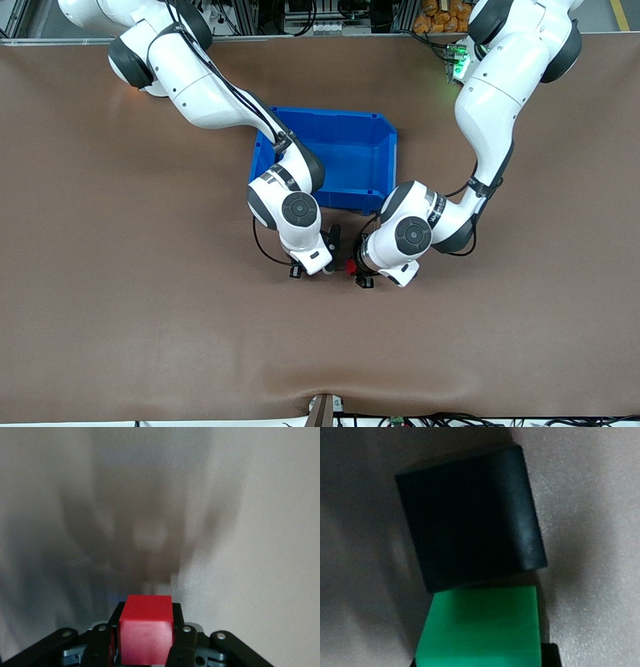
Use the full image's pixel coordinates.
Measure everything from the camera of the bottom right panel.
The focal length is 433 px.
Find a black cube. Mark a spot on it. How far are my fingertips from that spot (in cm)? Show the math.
Where the fingertips would meet: pixel (488, 666), depth ≈ 16.4 cm
Black cube: pixel (471, 520), depth ≈ 12.7 cm
Forward = object depth − fingertip depth = 12.7 − 16.4 = -3.7 cm
Right of the fingertips ≈ -0.3 cm
Down from the fingertips ≈ -5.6 cm
Straight-line distance = √(forward² + right² + down²) = √((-3.7)² + (-0.3)² + (-5.6)²) = 6.7 cm
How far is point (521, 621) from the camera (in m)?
0.138
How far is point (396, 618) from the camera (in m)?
0.156
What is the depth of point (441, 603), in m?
0.147
